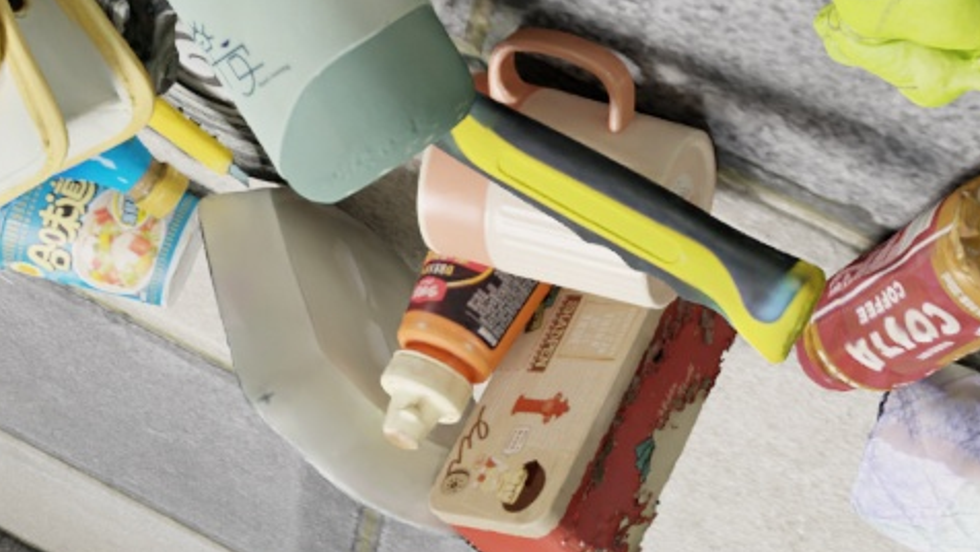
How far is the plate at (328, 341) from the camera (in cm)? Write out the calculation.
Edges: (286, 191), (378, 512)
Physical size ≈ 17.2 cm
Size in the image = √((378 − 286)² + (512 − 191)²) = 334 px
Focal length ≈ 1890 px
Distance from the camera = focal length × physical size / size in the image = 1890 × 17.2 / 334 = 97.3 cm
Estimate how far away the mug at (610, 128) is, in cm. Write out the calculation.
Edges: (417, 223), (673, 290)
Physical size ≈ 11.3 cm
Size in the image = √((673 − 417)² + (290 − 223)²) = 265 px
Distance from the camera = focal length × physical size / size in the image = 1890 × 11.3 / 265 = 80.6 cm
